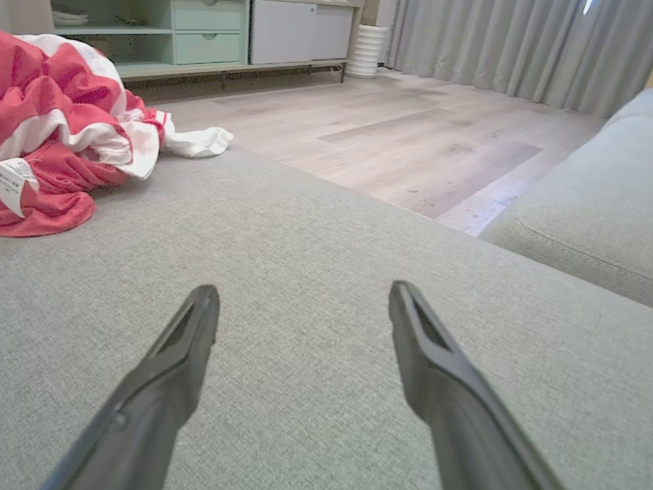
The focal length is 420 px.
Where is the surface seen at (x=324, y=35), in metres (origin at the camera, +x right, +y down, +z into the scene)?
(-0.018, -1.338, 2.721)

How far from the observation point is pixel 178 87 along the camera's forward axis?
2391mm

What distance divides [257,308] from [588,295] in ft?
0.826

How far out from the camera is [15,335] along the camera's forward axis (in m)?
0.214

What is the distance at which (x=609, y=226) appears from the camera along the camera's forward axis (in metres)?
0.511

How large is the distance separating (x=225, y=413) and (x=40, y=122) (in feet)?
0.914

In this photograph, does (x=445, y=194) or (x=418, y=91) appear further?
(x=418, y=91)

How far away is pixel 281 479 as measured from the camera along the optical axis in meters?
0.164

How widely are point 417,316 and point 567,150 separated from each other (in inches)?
97.25

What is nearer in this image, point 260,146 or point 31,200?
point 31,200

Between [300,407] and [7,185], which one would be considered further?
[7,185]

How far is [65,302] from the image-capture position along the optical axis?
0.782 feet

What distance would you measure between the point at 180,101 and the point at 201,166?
191.1 cm

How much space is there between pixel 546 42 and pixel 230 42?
2.384 m

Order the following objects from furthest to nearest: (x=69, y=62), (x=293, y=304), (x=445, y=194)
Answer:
(x=445, y=194) → (x=69, y=62) → (x=293, y=304)

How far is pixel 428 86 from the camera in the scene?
3385mm

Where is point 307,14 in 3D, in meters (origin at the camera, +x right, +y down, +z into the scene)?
(-0.117, -1.367, 2.527)

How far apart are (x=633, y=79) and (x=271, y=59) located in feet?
8.042

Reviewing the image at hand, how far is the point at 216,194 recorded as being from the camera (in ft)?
1.271

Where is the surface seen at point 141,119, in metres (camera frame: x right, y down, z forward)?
(-0.213, -0.145, 0.472)

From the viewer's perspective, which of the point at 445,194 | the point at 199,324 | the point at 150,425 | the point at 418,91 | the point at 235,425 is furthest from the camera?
the point at 418,91

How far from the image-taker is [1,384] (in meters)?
0.189

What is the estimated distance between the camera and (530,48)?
10.769 feet
